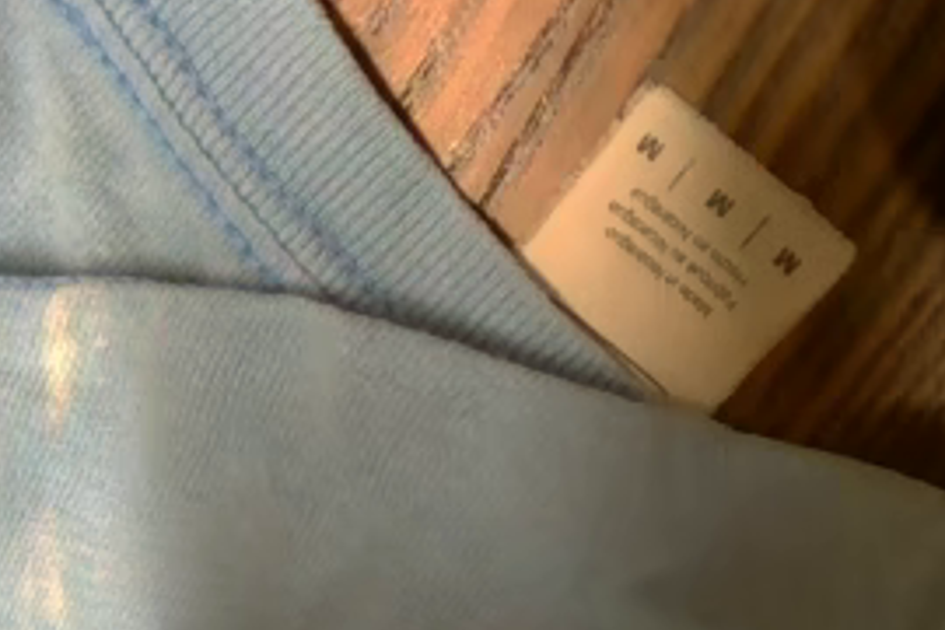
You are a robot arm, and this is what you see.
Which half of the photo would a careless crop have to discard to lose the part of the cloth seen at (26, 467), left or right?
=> left
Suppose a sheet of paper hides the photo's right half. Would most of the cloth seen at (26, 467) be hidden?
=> no
